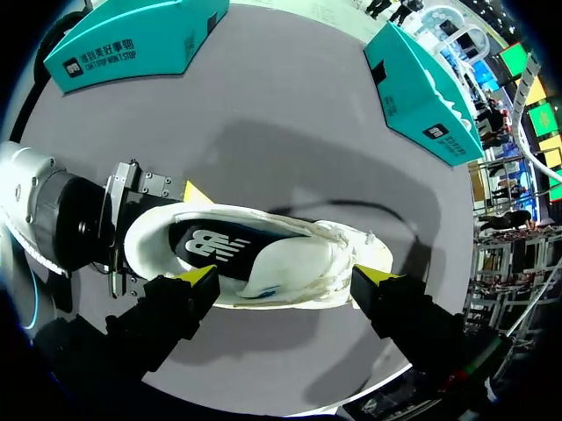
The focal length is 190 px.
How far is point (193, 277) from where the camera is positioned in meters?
0.09

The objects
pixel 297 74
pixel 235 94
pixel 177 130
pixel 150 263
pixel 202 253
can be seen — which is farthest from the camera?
pixel 297 74

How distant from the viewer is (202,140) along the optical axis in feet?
0.71

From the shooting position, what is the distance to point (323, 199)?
0.25m

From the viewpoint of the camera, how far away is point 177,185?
15.1 centimetres

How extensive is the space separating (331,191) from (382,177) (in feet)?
0.38

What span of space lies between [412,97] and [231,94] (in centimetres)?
32.3

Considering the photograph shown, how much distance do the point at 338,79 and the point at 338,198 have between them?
25.2 centimetres

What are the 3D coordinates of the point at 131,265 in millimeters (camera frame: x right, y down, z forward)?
(-91, 38, 79)

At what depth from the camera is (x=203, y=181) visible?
0.693 ft

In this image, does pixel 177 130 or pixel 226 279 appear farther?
pixel 177 130

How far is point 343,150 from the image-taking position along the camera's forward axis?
0.28 m

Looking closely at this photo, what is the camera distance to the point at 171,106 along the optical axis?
209mm

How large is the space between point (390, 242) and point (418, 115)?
0.25 meters

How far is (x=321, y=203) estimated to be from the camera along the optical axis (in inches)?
9.90

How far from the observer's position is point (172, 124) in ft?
0.68

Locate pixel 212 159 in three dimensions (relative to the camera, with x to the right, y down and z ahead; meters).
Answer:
(-0.088, -0.054, 0.218)

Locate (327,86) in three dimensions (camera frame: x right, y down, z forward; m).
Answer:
(0.083, -0.218, 0.293)

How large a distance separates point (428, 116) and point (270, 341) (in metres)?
0.47

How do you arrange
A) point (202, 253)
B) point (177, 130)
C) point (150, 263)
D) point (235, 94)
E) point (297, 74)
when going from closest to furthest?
point (150, 263), point (202, 253), point (177, 130), point (235, 94), point (297, 74)

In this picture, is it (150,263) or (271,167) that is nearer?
(150,263)

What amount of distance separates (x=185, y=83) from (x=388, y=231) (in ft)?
1.36
